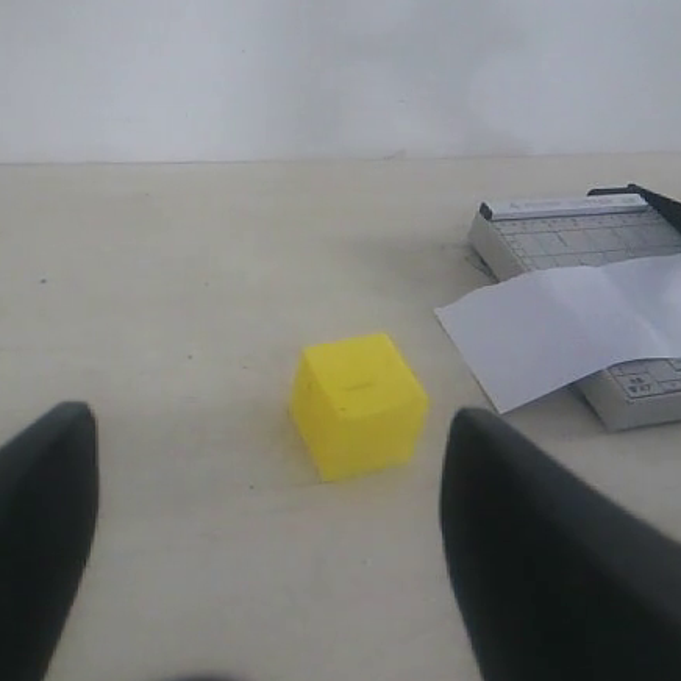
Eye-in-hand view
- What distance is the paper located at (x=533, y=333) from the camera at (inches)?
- Roughly 22.2 in from the viewpoint.
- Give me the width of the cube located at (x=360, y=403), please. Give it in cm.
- It's about 8.7 cm across.
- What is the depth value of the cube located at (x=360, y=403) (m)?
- The cube located at (x=360, y=403) sits about 0.444 m away.
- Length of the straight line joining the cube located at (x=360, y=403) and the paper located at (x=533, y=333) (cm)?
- Straight line: 18.9 cm.
